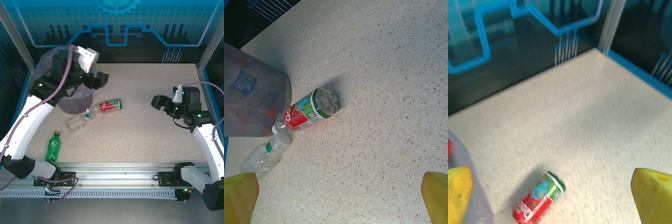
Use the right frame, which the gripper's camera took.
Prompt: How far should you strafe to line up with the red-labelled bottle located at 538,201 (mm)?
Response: For the fingers to line up with the red-labelled bottle located at 538,201, the hand should shift 27 millimeters to the left.

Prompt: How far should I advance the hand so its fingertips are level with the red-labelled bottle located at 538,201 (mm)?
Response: Along the gripper's pointing direction, the red-labelled bottle located at 538,201 lies ahead of the fingertips by 193 millimeters.

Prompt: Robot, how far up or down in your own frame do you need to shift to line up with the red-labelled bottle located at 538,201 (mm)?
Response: In the wrist camera image, the vertical offset of the red-labelled bottle located at 538,201 from the gripper's pointing line is 279 millimeters down.

